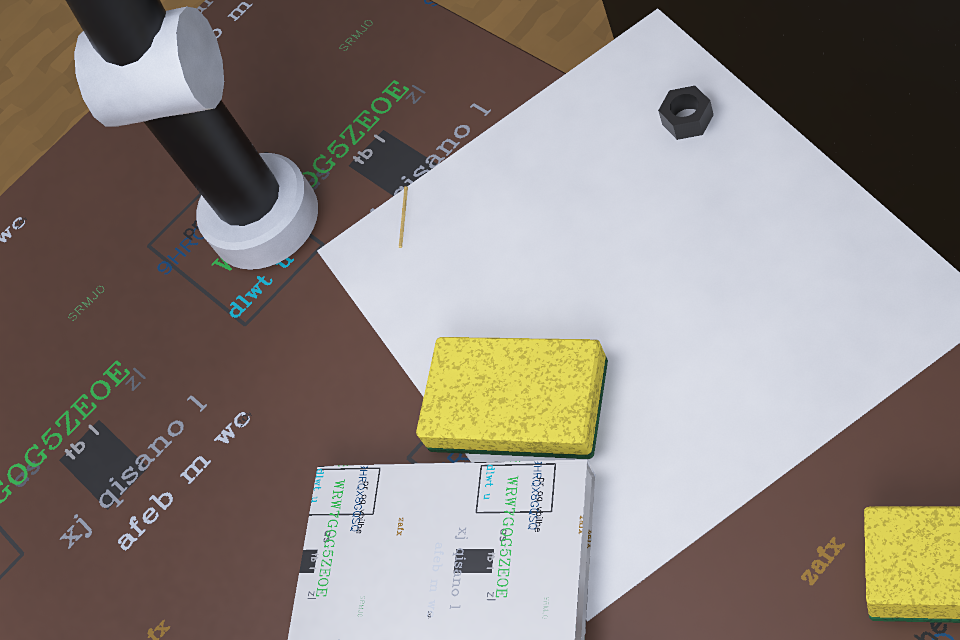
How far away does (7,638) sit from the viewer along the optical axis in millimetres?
926

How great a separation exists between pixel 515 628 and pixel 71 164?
584 mm

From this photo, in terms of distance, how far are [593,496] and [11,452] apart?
1.449 ft

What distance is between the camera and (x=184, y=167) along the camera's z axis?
94.9 centimetres

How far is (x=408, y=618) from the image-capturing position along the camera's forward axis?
0.822 m

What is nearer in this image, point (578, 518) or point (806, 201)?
point (578, 518)

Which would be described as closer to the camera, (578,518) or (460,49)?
(578,518)

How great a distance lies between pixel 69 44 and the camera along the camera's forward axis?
2343mm

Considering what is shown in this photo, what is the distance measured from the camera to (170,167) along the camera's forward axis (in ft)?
3.624

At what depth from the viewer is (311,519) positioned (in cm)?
87.5

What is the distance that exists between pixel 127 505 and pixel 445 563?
25.4 cm

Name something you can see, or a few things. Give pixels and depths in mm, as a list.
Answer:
- nut (681, 103): 978 mm

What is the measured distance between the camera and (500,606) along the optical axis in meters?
0.809

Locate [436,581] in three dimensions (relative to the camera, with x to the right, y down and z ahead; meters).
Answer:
(-0.026, 0.158, 0.828)

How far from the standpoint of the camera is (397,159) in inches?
40.92

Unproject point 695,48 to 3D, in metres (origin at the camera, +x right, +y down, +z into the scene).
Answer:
(0.159, -0.200, 1.009)

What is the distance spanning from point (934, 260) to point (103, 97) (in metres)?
0.538

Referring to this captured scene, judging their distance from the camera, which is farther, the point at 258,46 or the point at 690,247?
the point at 258,46
